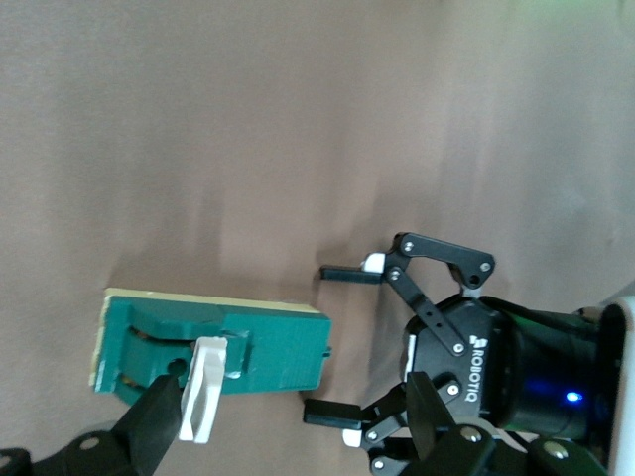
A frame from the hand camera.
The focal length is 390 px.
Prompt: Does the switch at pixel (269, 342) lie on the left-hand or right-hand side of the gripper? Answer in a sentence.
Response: The switch at pixel (269, 342) is positioned to the gripper's left.

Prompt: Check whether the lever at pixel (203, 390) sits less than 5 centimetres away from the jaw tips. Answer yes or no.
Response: yes

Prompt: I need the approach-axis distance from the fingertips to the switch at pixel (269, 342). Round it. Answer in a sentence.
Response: The remaining forward travel before the fingers are even with the switch at pixel (269, 342) is 4 centimetres.

